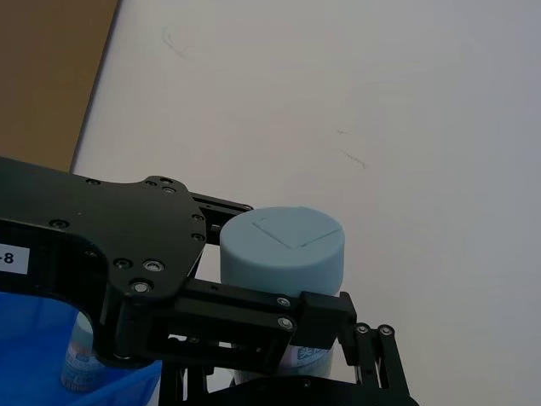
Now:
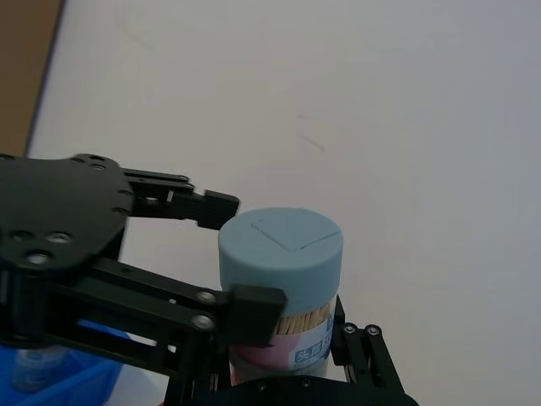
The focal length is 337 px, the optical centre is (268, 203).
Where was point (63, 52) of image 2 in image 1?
[113, 67]
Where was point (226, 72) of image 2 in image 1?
[268, 87]
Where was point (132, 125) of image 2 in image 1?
[175, 137]
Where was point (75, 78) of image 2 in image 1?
[123, 92]
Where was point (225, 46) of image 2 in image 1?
[268, 62]
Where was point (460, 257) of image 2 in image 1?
[512, 283]
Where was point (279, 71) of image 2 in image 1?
[322, 87]
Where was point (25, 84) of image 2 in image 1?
[78, 97]
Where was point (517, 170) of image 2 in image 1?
out of view
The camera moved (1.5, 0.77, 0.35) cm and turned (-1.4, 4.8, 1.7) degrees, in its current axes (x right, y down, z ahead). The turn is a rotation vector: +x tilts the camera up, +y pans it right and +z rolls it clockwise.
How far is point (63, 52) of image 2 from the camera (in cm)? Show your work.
In image 1: (113, 67)
Lens distortion: small
Without the rotation = (113, 67) rotated by (1.4, -4.8, -1.7) degrees = (71, 56)
Disparity in x = 71 - 63 = 8 px, too small to triangulate
Depth ≈ 62.6 cm
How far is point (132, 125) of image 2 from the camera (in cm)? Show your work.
In image 1: (175, 137)
Lens distortion: small
Without the rotation = (175, 137) rotated by (1.4, -4.8, -1.7) degrees = (141, 130)
Disparity in x = 141 - 132 = 9 px, too small to triangulate
Depth ≈ 54.7 cm
